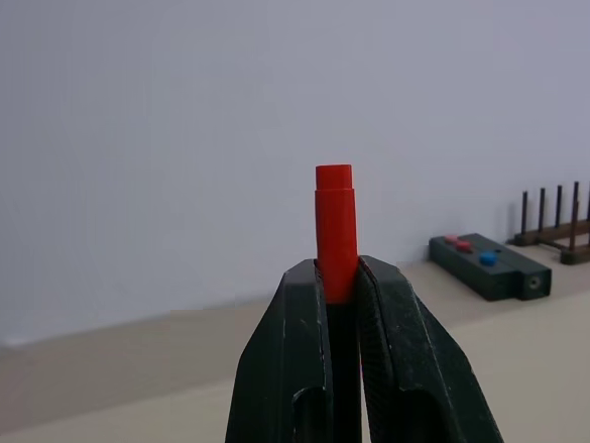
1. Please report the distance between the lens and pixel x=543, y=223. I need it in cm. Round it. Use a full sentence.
Seen from the camera, pixel x=543, y=223 lies at a depth of 72 centimeters.
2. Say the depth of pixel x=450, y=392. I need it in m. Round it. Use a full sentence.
In this image, the depth of pixel x=450, y=392 is roughly 0.06 meters.
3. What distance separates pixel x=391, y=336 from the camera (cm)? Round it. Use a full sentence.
From where the picture was taken, pixel x=391, y=336 is about 7 centimeters away.
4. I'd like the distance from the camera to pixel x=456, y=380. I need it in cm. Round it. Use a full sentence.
The depth of pixel x=456, y=380 is 6 centimeters.
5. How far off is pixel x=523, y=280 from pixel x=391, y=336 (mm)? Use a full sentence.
Pixel x=391, y=336 and pixel x=523, y=280 sit about 517 millimeters from each other.
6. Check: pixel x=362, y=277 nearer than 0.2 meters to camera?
yep
